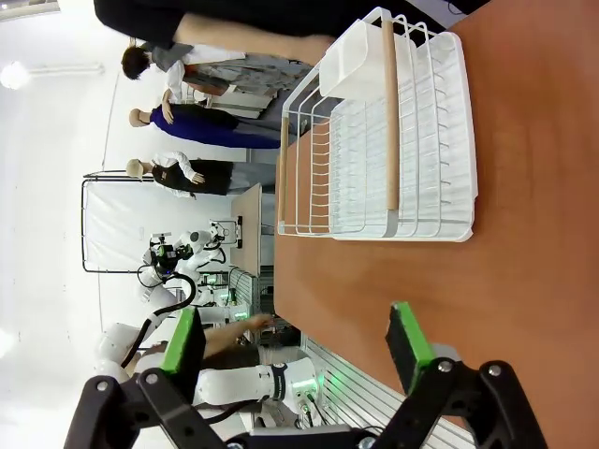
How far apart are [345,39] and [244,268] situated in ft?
6.59

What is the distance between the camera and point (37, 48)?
8.171 ft

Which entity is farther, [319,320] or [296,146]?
[296,146]

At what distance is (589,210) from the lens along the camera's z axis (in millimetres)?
254

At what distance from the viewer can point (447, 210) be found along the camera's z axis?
456mm

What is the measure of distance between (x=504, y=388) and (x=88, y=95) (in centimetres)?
384.8

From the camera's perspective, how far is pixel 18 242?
252.3cm

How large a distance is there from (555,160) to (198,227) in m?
3.18

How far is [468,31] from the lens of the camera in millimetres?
395

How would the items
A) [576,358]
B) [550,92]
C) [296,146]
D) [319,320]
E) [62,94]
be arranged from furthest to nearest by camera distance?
[62,94], [296,146], [319,320], [550,92], [576,358]

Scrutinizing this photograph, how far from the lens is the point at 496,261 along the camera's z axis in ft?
1.23

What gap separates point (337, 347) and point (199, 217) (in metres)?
2.70

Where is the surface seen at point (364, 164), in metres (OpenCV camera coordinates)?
(0.132, -0.137, 0.676)

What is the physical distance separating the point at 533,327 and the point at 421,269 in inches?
8.57

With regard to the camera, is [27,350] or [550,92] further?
[27,350]

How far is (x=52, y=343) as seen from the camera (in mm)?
2602

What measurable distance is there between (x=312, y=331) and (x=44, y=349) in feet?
10.53

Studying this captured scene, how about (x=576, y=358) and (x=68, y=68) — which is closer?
(x=576, y=358)

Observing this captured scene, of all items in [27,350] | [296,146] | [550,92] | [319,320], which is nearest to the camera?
[550,92]

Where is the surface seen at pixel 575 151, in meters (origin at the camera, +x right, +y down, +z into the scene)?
(0.290, -0.085, 0.266)

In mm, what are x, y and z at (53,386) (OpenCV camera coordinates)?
(-2534, 1602, 2557)

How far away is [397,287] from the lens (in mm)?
570

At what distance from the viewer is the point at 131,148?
3.01 metres
